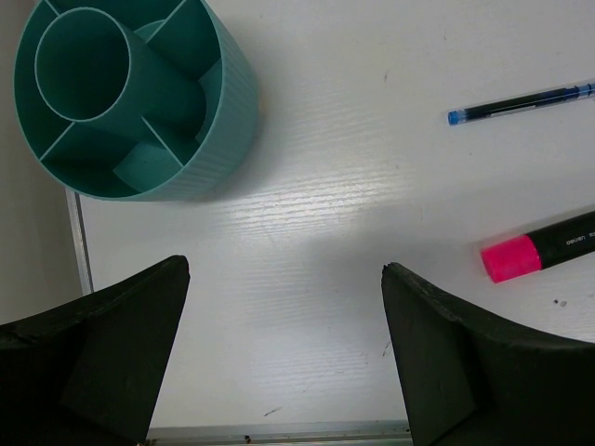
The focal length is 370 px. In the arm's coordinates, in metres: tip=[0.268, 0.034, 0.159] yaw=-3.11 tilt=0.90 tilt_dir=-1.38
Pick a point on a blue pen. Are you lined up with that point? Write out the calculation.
Blue pen: at (567, 93)
Spot straight below the gripper: (326, 247)
Gap right in the image ≈ 0.172 m
Gap up in the image ≈ 0.113 m
Image right, in the arm's axes = (cos(yaw), sin(yaw)) = (cos(-3.11), sin(-3.11)) = (-1.000, -0.032)
Image up, in the arm's axes = (-sin(yaw), cos(yaw)) = (0.032, -1.000)
Move = gap right × image right + gap up × image up = 0.172 × (-1.000, -0.032) + 0.113 × (0.032, -1.000) = (-0.168, -0.119) m
Goal = tip + move = (0.268, 0.034) + (-0.168, -0.119) = (0.100, -0.085) m
Distance to move = √((-0.168)² + (-0.119)²) = 0.206 m
Lined up (within 0.02 m)? 0.206 ≥ 0.02, so no
